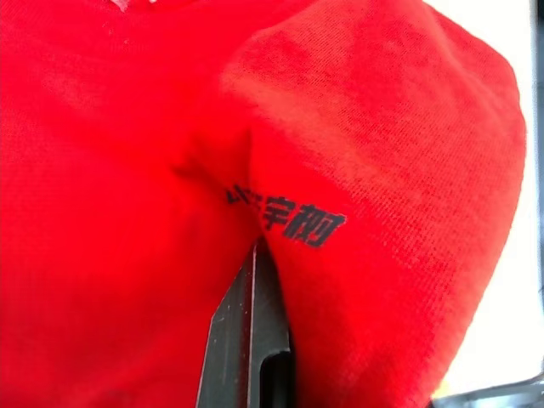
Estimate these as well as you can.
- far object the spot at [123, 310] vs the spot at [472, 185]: the spot at [123, 310]
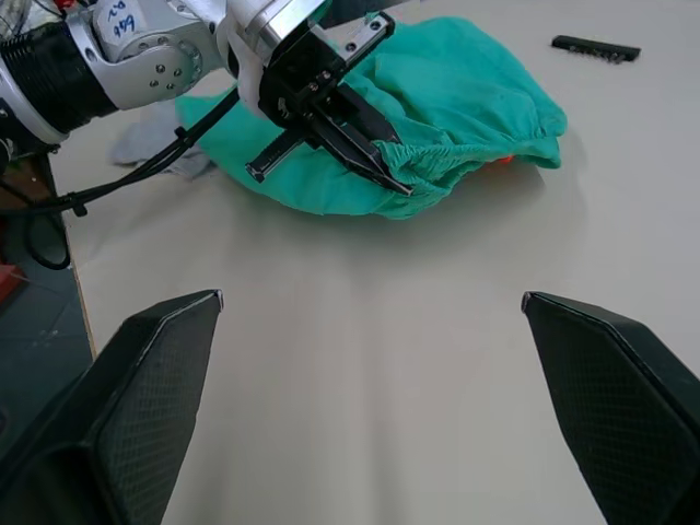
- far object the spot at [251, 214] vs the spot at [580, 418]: the spot at [251, 214]
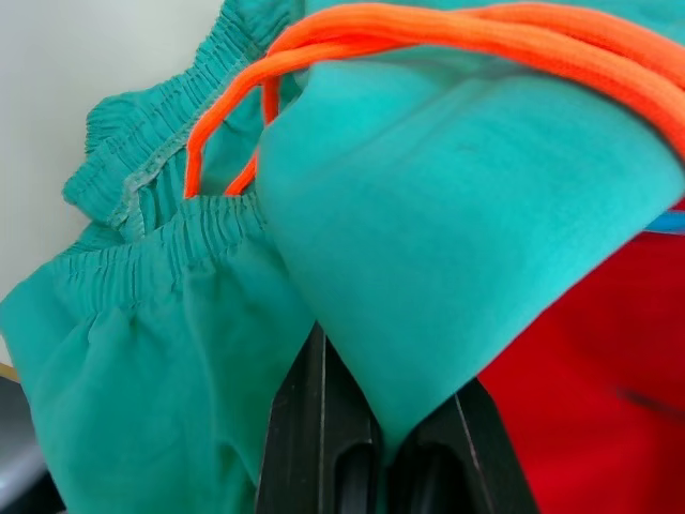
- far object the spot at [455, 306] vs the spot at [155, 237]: the spot at [155, 237]
